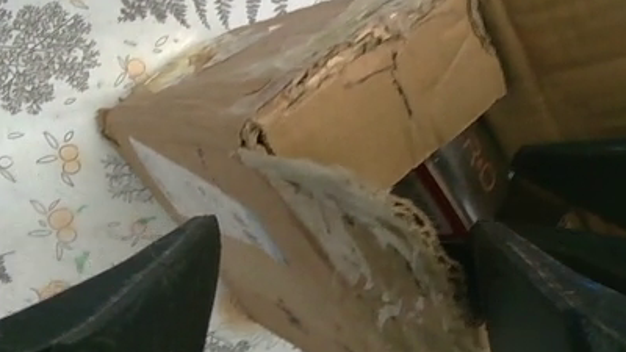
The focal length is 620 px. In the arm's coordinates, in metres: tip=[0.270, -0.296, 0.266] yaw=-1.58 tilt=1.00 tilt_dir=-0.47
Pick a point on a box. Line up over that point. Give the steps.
Box: at (282, 129)
Where the gripper would land: (107, 182)
Error right in the picture ≈ -0.004 m
Error up in the picture ≈ 0.026 m
Picture right, in the arm's axes = (cos(yaw), sin(yaw)) = (cos(-1.58), sin(-1.58)) = (-0.009, -1.000)
Picture up, in the arm's axes = (-sin(yaw), cos(yaw)) = (1.000, -0.009)
Move = error right × picture right + error up × picture up = -0.004 × (-0.009, -1.000) + 0.026 × (1.000, -0.009) = (0.026, 0.004) m
New position = tip + move = (0.270, -0.296) + (0.026, 0.004) = (0.296, -0.292) m
Distance to move = √(0.026² + 0.004²) = 0.026 m
Lined up before moving (within 0.02 m)? 0.026 ≥ 0.02, so no
